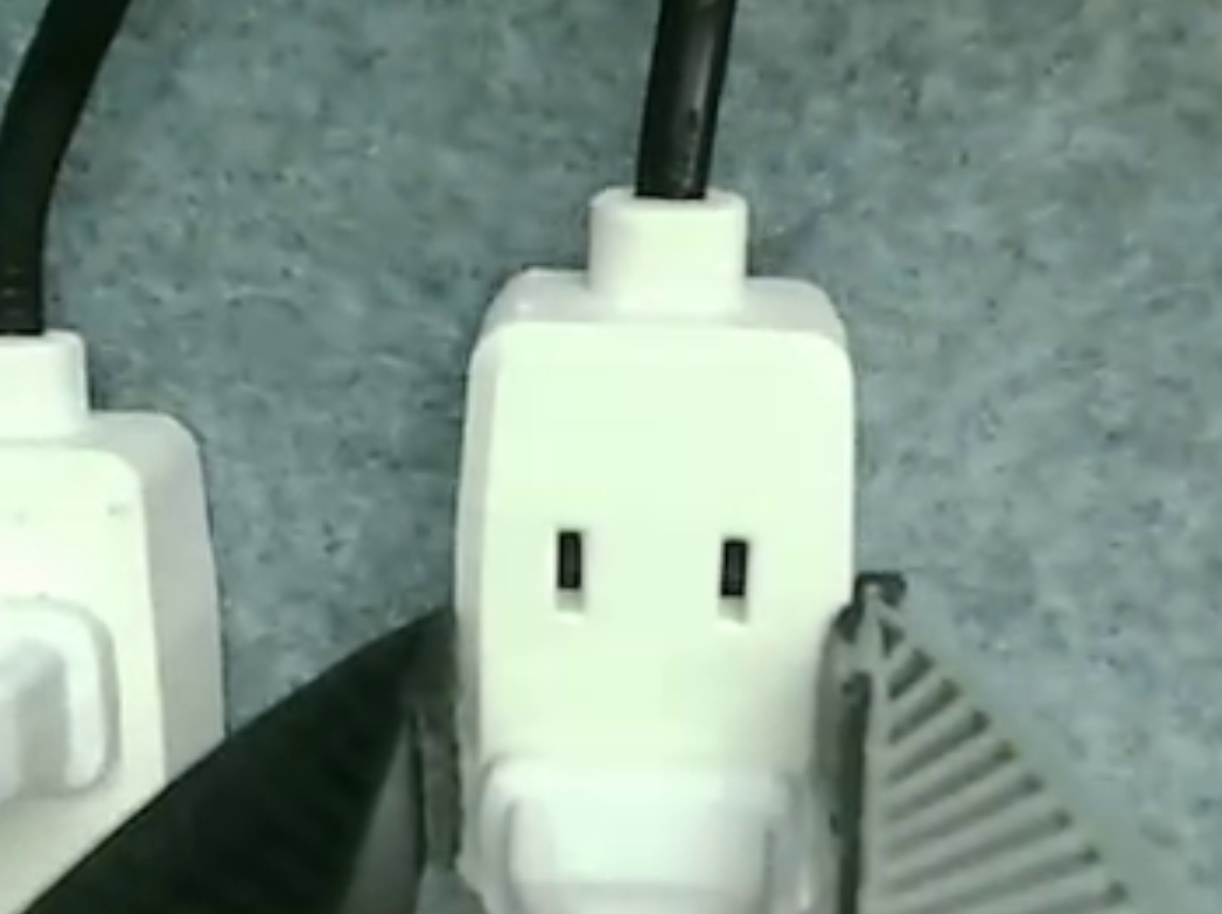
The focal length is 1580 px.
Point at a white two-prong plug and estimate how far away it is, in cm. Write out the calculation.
Location: (656, 509)
Endpoints: (463, 693), (814, 693)
Size in pixels = 814 - 463 = 351 px
Physical size: about 2.6 cm
Depth = focal length * physical size / size in pixels = 1580 * 2.6 / 351 = 11.7 cm
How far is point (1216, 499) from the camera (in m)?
0.131
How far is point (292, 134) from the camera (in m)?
0.130
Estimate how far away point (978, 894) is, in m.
0.093
